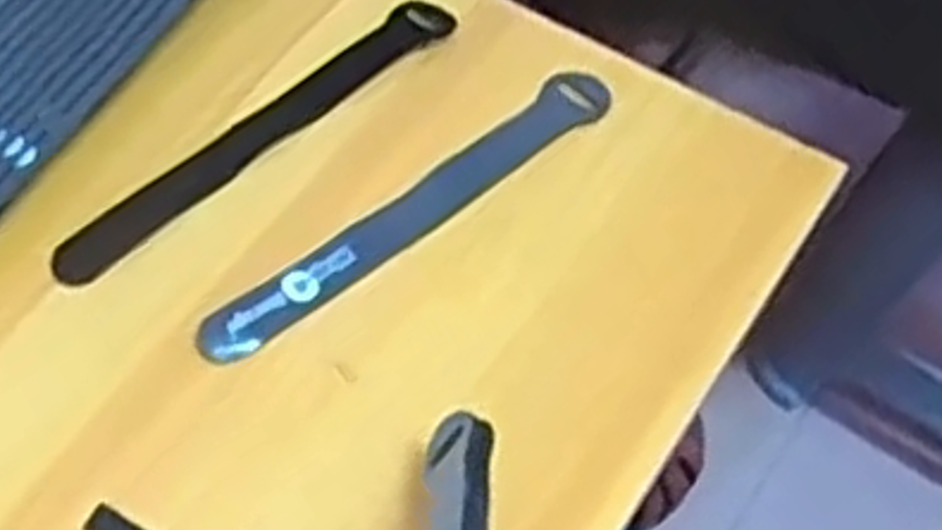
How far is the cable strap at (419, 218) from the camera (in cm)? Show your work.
Edges: (199, 354), (599, 82)
True span ≈ 18.2 cm
Span in pixels = √((599 − 199)² + (354 − 82)²) = 484 px
Focal length ≈ 1460 px
Depth = focal length × true span / span in pixels = 1460 × 18.2 / 484 = 54.9 cm
